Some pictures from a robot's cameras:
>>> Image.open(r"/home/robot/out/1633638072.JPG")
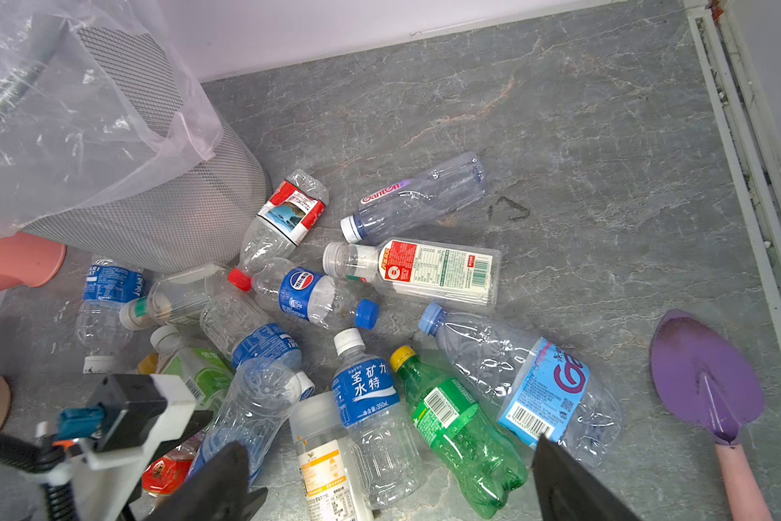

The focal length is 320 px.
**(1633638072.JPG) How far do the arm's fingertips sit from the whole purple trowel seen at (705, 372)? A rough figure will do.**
around 34 cm

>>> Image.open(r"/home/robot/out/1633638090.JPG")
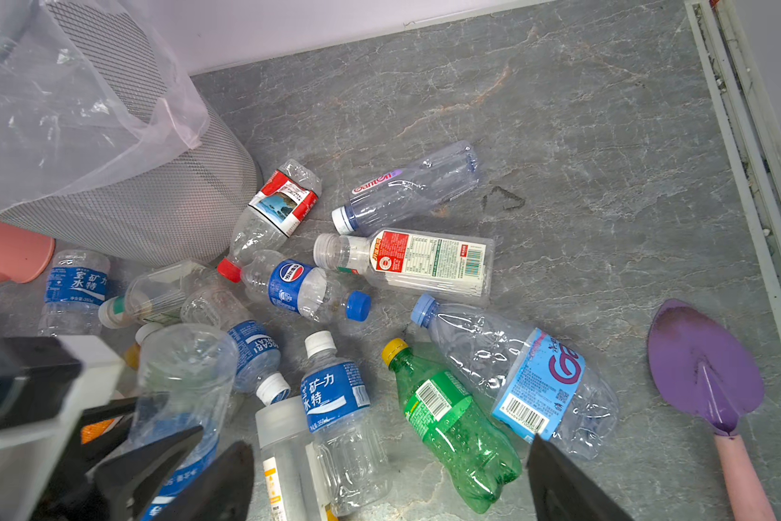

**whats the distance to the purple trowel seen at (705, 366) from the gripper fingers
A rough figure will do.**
around 33 cm

